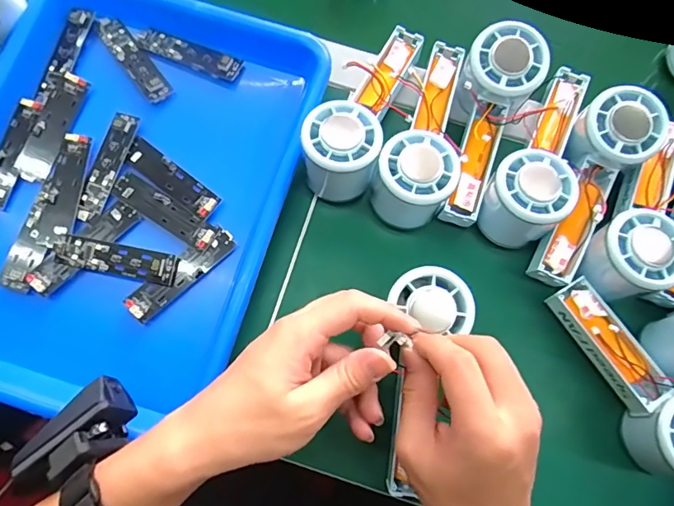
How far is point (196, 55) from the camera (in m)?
0.409
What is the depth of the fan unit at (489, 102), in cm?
38.0
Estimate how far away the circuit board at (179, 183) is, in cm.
38.9
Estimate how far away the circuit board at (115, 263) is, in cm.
37.0
